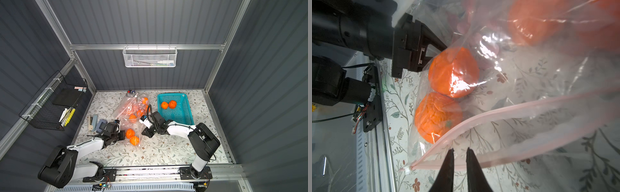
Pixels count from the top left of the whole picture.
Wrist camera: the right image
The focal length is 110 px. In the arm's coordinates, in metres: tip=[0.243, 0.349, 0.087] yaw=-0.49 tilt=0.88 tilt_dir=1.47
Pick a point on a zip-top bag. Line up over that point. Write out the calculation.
Zip-top bag: pixel (529, 66)
Spot straight below the gripper: (483, 147)
Gap right in the image ~ 0.076 m
Gap up in the image ~ 0.105 m
Image right, in the arm's axes = (cos(yaw), sin(yaw)) = (cos(-0.49), sin(-0.49)) = (0.882, -0.471)
Image up, in the arm's axes = (-sin(yaw), cos(yaw)) = (0.471, 0.882)
Move = gap right * image right + gap up * image up = 0.076 * (0.882, -0.471) + 0.105 * (0.471, 0.882) = (0.116, 0.057) m
New position = tip + move = (0.243, 0.349) + (0.116, 0.057) = (0.359, 0.406) m
Distance to move = sqrt(0.116**2 + 0.057**2) = 0.129 m
Lined up before the move (within 0.02 m)? 0.129 >= 0.02, so no
